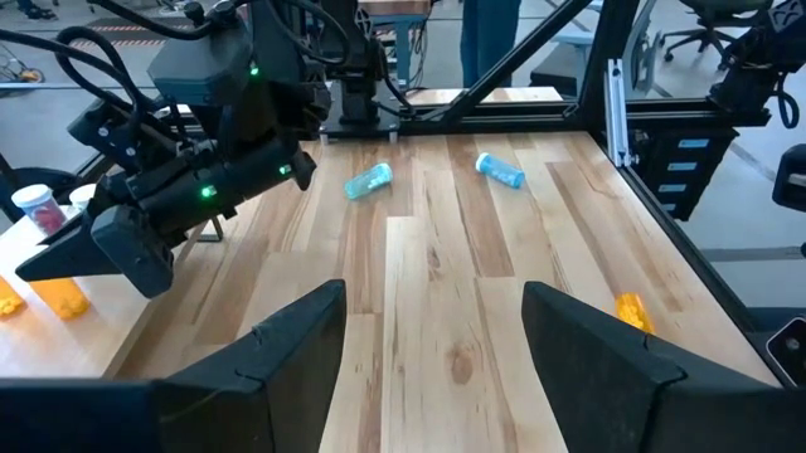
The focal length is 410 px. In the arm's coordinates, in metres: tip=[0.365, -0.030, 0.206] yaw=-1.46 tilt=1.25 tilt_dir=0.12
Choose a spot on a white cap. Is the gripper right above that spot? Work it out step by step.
White cap: pixel (32, 195)
Where the gripper would land: below the image
Error right in the image ≈ -0.344 m
Error up in the image ≈ 0.224 m
Image right, in the arm's axes = (cos(yaw), sin(yaw)) = (cos(-1.46), sin(-1.46)) = (0.111, -0.994)
Image up, in the arm's axes = (-sin(yaw), cos(yaw)) = (0.994, 0.111)
Move = error right × image right + error up × image up = -0.344 × (0.111, -0.994) + 0.224 × (0.994, 0.111) = (0.184, 0.367) m
New position = tip + move = (0.365, -0.030) + (0.184, 0.367) = (0.549, 0.337) m
Length of the move = √(0.184² + 0.367²) = 0.411 m
Lined up (within 0.02 m)? 0.411 ≥ 0.02, so no
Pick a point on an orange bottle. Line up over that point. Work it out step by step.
Orange bottle: pixel (59, 293)
Where the gripper would land: below the image
Error right in the image ≈ -0.288 m
Error up in the image ≈ 0.144 m
Image right, in the arm's axes = (cos(yaw), sin(yaw)) = (cos(-1.46), sin(-1.46)) = (0.111, -0.994)
Image up, in the arm's axes = (-sin(yaw), cos(yaw)) = (0.994, 0.111)
Move = error right × image right + error up × image up = -0.288 × (0.111, -0.994) + 0.144 × (0.994, 0.111) = (0.111, 0.302) m
New position = tip + move = (0.365, -0.030) + (0.111, 0.302) = (0.476, 0.272) m
Length of the move = √(0.111² + 0.302²) = 0.322 m
Lined up before moving (within 0.02 m)? 0.322 ≥ 0.02, so no
